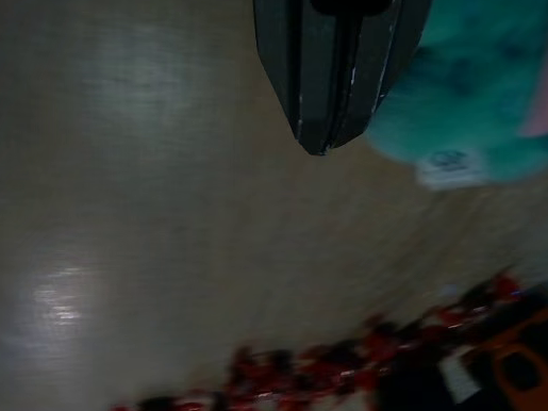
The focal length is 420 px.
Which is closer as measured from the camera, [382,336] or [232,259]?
[232,259]

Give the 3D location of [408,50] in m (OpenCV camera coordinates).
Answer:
(0.024, -0.027, 0.073)

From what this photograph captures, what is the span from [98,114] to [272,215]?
0.07 meters

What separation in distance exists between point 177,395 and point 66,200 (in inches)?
7.30

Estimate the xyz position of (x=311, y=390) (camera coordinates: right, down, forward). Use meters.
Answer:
(0.026, 0.129, 0.297)

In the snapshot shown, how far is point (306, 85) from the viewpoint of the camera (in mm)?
77

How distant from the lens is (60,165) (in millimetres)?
124

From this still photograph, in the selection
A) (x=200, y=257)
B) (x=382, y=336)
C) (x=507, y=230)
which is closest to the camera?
(x=200, y=257)

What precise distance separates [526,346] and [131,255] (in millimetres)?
274

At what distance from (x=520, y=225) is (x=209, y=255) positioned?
0.17m

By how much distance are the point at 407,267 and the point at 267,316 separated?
0.08m

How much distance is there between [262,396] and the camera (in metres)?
0.28

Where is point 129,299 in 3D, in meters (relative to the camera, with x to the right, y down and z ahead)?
(-0.062, 0.040, 0.183)

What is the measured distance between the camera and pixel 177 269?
0.18 metres

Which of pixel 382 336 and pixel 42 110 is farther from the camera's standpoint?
pixel 382 336

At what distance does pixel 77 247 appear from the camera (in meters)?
0.15

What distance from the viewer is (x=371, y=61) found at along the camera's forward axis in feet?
0.24

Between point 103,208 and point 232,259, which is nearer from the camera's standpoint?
point 103,208

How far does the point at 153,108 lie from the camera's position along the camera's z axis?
0.385 ft

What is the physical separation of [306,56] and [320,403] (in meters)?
0.34

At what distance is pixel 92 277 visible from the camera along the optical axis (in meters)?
0.17

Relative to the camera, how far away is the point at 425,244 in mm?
211

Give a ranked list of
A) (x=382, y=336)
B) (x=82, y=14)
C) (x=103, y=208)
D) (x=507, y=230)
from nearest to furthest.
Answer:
(x=82, y=14) < (x=103, y=208) < (x=507, y=230) < (x=382, y=336)
